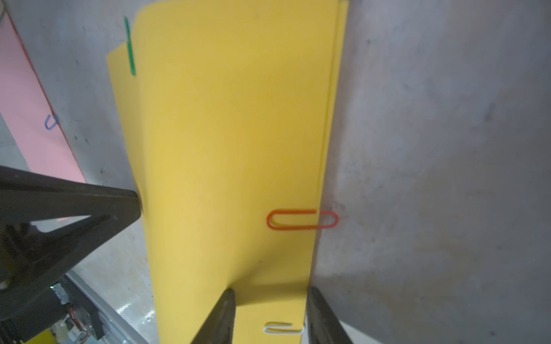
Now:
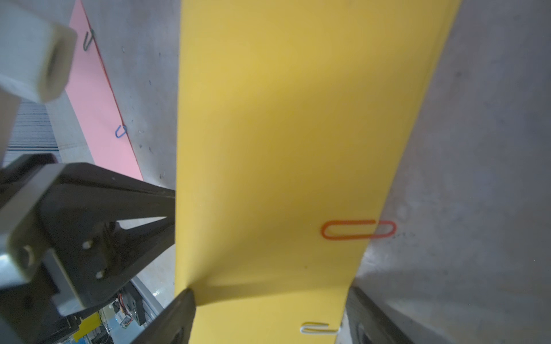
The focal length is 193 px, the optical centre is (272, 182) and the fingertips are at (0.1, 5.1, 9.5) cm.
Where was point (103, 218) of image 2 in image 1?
[6, 220]
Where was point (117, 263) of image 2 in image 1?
[28, 271]
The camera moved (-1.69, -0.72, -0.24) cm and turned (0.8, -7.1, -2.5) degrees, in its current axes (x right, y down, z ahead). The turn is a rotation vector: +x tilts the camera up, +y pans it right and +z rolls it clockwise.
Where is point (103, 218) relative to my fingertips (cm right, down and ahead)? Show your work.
Same point in image 1: (6, 220)
Lens distortion: small
Without the rotation = (6, 220) rotated by (-0.8, 7.1, 2.5) degrees = (64, 208)
Parallax in x = 64 - 103 = -39 px
Pixels from centre = 64 - 272 = -208 px
Depth = (focal length * move right - pixels from centre * move ahead) / parallax = (193 * (-1.69) - (-208) * (-0.24)) / (-39) = (-326.17 - 49.92) / (-39) = -376.09 / (-39) = 9.6 cm
Right of the camera: about -8.4 cm
Down from the camera: about 1.6 cm
Offset = (right, down, depth) - fingertips = (-8.4, 1.6, 9.6) - (0.1, 5.1, 9.5) = (-8.5, -3.5, 0.1) cm
If I closed now, would that point be between the fingertips? no
